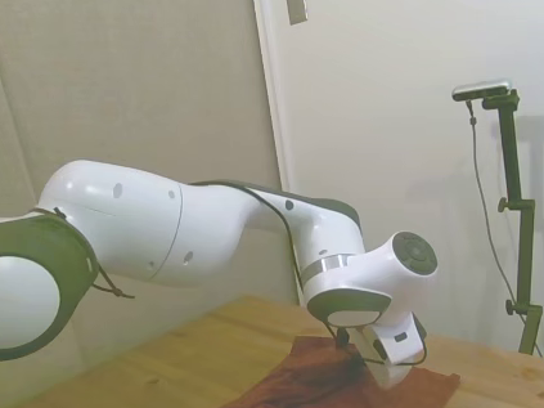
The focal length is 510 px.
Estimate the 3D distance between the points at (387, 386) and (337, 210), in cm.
28.8
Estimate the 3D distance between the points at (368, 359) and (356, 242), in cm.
22.5
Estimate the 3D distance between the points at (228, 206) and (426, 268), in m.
0.264
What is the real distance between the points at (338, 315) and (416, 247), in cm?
13.3
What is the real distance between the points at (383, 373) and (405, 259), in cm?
23.0
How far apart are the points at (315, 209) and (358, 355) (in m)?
0.296
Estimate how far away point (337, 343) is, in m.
0.907
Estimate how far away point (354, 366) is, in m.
0.874
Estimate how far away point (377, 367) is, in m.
0.789
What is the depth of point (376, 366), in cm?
79.1
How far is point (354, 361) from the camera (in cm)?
86.9
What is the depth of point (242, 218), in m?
0.544
